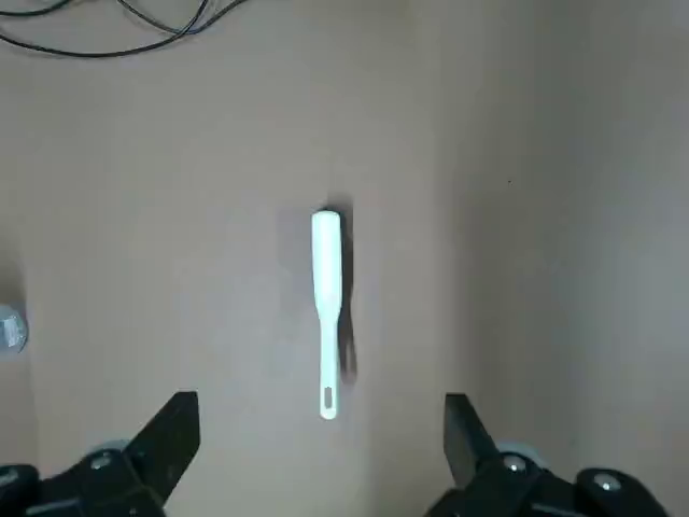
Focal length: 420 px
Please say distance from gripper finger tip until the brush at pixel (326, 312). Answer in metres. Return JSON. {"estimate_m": 0.410}
